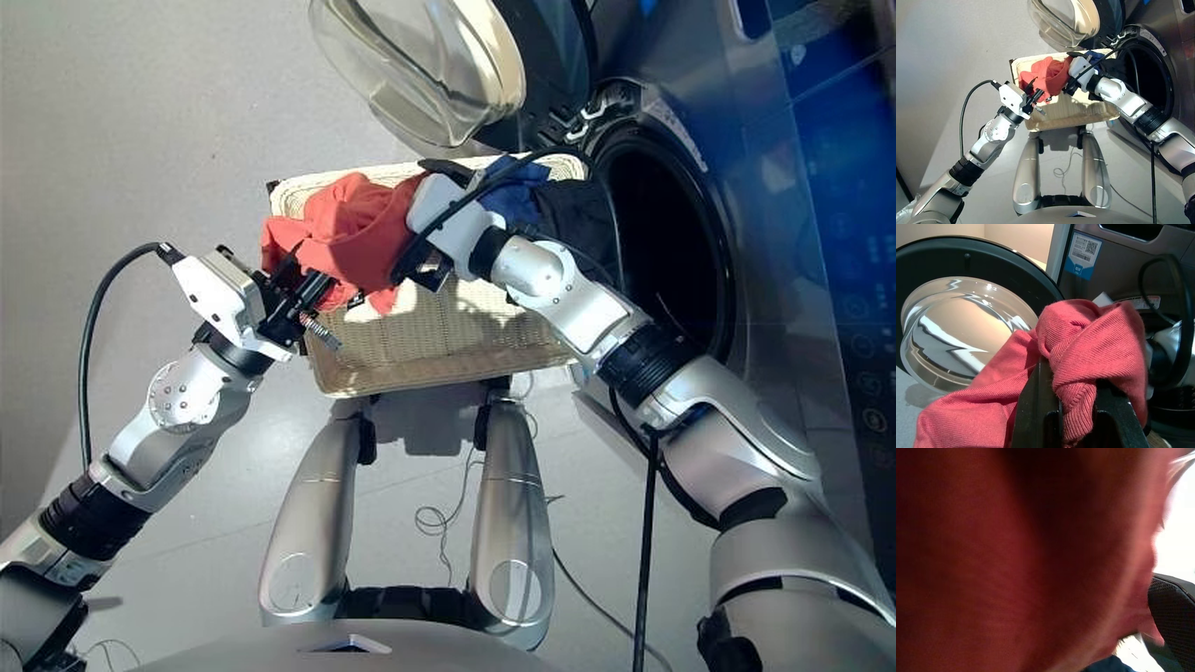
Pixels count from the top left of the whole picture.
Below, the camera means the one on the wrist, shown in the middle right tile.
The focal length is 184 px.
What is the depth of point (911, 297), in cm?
31.9
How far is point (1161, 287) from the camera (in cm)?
30.6
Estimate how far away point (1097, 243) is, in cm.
32.4
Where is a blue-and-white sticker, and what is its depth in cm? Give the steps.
Position in the image: (1084, 253)
Endpoints: (1068, 251), (1096, 260)
Apparent size = √((1096 - 1068)² + (260 - 251)²) = 29 px
True size ≈ 5.7 cm
Distance = focal length · true size / apparent size = 184 · 5.7 / 29 = 36.2 cm
